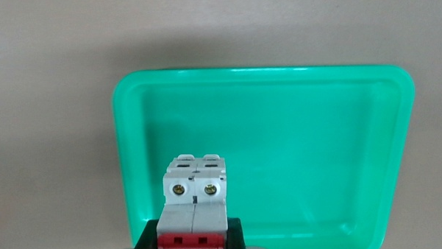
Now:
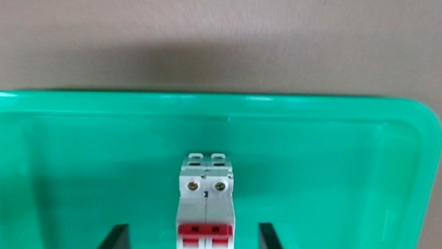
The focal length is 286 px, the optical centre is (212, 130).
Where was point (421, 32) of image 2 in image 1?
[402, 21]
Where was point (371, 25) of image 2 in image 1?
[369, 18]
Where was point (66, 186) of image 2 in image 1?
[168, 135]
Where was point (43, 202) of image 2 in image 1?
[152, 147]
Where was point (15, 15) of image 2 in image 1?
[141, 23]
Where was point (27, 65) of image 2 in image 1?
[147, 55]
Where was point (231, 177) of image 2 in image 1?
moved
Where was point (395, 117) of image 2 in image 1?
[385, 76]
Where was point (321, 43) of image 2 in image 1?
[337, 31]
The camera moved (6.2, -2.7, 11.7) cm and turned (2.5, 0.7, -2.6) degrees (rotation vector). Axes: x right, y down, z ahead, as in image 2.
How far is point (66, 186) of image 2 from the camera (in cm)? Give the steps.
Match in image 1: (168, 135)
Lens distortion: small
Corrected for the turn = (168, 135) rotated by (-2.5, -0.7, 2.6) degrees = (164, 145)
Shift in x = 164 - 66 = 98 px
Pixels from centre = 164 - 212 = -48 px
Depth = (focal length * move right - pixels from centre * move ahead) / shift = (286 * 6.2 - (-48) * 11.7) / 98 = (1773.2 - (-561.6)) / 98 = 2334.8 / 98 = 23.8 cm
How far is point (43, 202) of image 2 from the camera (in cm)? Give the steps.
Match in image 1: (152, 147)
Lens distortion: small
Corrected for the turn = (152, 147) rotated by (-2.5, -0.7, 2.6) degrees = (147, 157)
Shift in x = 147 - 43 = 104 px
Pixels from centre = 147 - 212 = -65 px
Depth = (focal length * move right - pixels from centre * move ahead) / shift = (286 * 6.2 - (-65) * 11.7) / 104 = (1773.2 - (-760.5)) / 104 = 2533.7 / 104 = 24.4 cm
